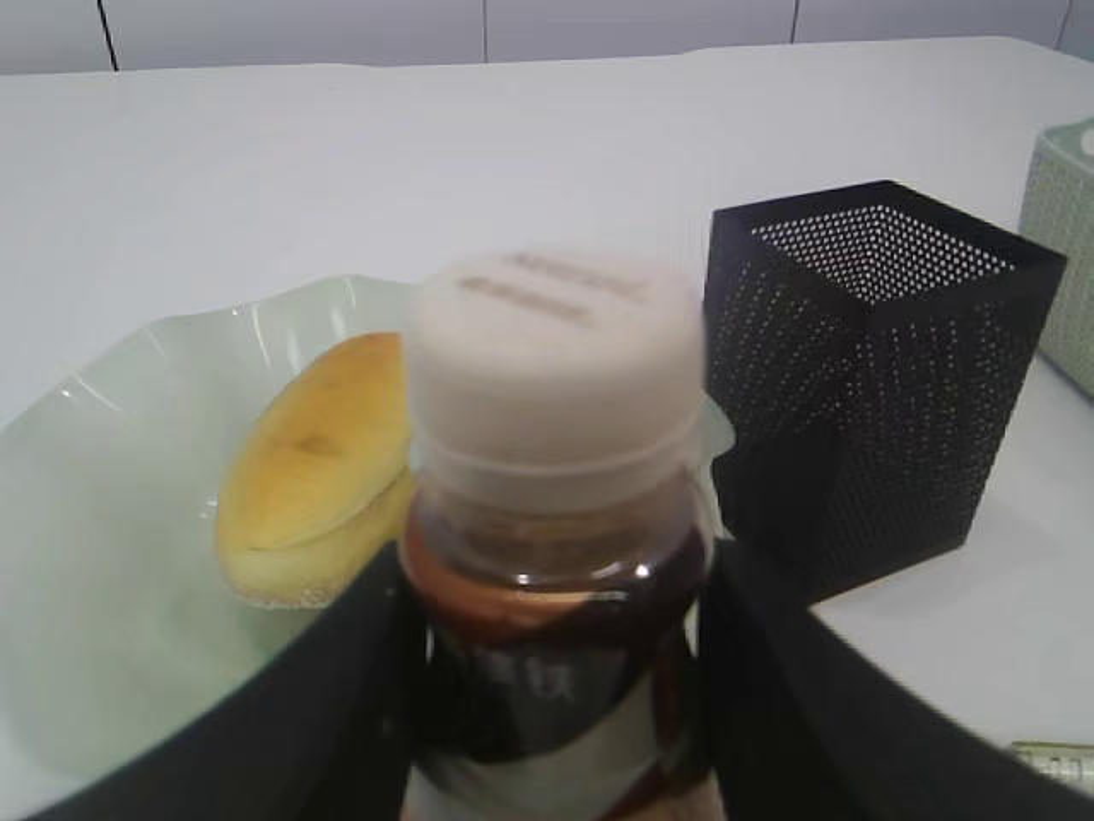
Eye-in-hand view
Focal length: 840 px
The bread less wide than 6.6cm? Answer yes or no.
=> yes
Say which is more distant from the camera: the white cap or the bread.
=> the bread
